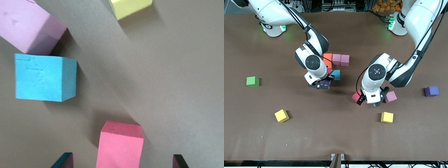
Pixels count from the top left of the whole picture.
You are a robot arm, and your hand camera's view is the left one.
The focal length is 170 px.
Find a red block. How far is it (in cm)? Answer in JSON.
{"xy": [120, 148], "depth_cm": 23.2}
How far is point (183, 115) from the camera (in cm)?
28.7
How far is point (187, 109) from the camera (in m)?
0.28
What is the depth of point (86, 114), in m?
0.29
